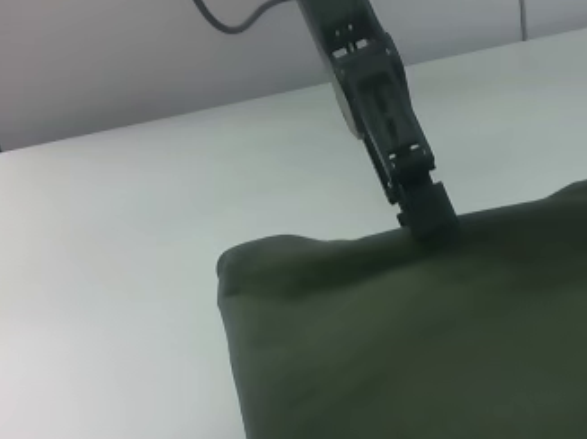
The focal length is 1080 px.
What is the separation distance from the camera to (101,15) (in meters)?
0.800

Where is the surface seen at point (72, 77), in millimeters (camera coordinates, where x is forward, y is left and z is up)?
(812, 157, 101)

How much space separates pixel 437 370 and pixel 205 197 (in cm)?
27.2

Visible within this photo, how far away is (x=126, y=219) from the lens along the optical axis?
620mm

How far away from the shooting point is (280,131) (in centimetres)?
72.3

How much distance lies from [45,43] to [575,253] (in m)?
0.478

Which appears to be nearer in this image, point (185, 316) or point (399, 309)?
point (399, 309)

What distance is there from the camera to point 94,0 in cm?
79.6

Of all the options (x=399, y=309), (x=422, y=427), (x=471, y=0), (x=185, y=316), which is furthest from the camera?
(x=471, y=0)

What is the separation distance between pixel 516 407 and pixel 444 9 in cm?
52.2

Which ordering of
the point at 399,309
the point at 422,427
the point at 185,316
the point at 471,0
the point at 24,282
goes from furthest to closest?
the point at 471,0, the point at 24,282, the point at 185,316, the point at 399,309, the point at 422,427

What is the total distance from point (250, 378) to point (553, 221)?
0.531 ft

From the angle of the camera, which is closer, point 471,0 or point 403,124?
point 403,124

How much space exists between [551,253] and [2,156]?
443 millimetres

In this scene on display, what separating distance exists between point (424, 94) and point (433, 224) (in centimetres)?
28.3

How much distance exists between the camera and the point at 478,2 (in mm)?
831

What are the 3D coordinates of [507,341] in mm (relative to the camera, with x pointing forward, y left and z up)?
(397, -79, -45)

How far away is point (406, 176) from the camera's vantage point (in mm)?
466

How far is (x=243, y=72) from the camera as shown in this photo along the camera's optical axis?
82.5 cm

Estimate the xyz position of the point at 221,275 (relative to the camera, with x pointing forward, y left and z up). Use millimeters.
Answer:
(495, 32, -25)

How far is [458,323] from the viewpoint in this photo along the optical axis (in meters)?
0.414

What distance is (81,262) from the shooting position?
574 mm

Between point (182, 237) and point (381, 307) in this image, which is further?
point (182, 237)
